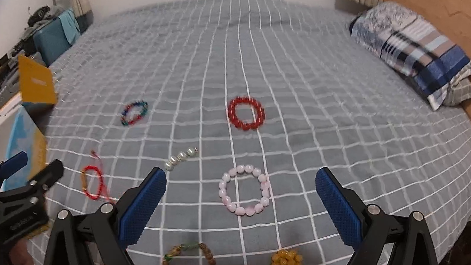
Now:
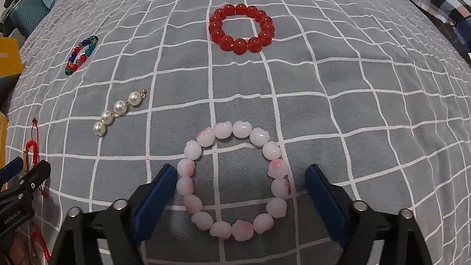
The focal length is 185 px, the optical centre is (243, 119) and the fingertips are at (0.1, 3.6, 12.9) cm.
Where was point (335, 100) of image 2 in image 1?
[295, 155]
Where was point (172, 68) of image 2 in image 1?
[209, 136]
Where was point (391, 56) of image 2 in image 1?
[337, 124]
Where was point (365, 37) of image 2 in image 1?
[322, 113]
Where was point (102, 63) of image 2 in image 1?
[160, 126]
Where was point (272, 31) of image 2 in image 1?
[263, 117]
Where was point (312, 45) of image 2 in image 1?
[286, 124]
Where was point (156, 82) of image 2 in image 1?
[202, 144]
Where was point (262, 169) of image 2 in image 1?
[258, 187]
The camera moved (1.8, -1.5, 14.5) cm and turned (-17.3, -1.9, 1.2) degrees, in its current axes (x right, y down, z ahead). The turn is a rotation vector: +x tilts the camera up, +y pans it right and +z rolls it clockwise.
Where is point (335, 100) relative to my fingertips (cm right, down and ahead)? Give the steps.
Same point in image 1: (295, 155)
Lens distortion: too large to triangulate
Depth by eye ≈ 13.5 cm
Right of the camera ≈ 7.4 cm
Down from the camera ≈ -1.5 cm
Offset = (right, down, depth) − fingertips = (7.4, -1.5, 13.5) − (0.1, 3.6, 12.9) = (7.3, -5.1, 0.6) cm
Would the fingertips close on that exact spot? no
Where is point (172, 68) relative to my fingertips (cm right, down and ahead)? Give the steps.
Same point in image 1: (209, 136)
Lens distortion: too large to triangulate
Depth by eye ≈ 14.8 cm
Right of the camera ≈ -6.1 cm
Down from the camera ≈ -4.4 cm
Offset = (right, down, depth) − fingertips = (-6.1, -4.4, 14.8) − (0.1, 3.6, 12.9) = (-6.2, -8.0, 1.9) cm
Would the fingertips close on that exact spot? no
